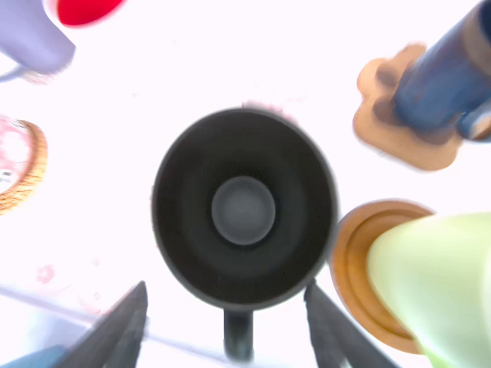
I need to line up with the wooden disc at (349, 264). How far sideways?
right by 10.7 centimetres

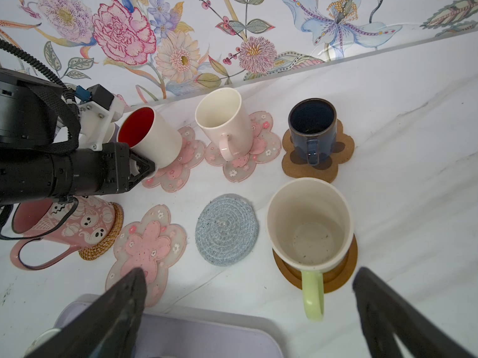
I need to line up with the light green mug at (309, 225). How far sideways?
right by 8.8 centimetres

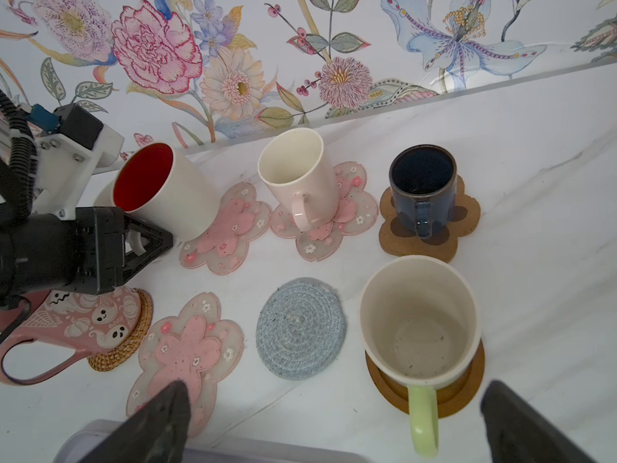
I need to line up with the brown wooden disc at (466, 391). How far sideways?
right by 11.9 centimetres

